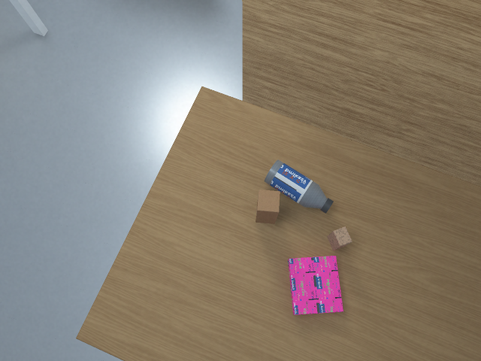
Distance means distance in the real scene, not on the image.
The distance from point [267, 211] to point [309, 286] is 17.5 centimetres.
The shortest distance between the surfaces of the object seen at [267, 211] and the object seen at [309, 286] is 7.8 centimetres.
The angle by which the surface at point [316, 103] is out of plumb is 0 degrees.
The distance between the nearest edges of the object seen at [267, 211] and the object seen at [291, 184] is 2.3 centimetres.
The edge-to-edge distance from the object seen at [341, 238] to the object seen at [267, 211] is 11.1 centimetres.
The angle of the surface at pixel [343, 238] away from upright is 90 degrees.
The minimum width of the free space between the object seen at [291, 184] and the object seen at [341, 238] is 4.2 centimetres.
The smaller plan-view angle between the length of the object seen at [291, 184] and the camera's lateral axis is 34 degrees.
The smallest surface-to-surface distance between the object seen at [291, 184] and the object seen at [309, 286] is 8.6 centimetres.
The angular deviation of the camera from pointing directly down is 18 degrees.
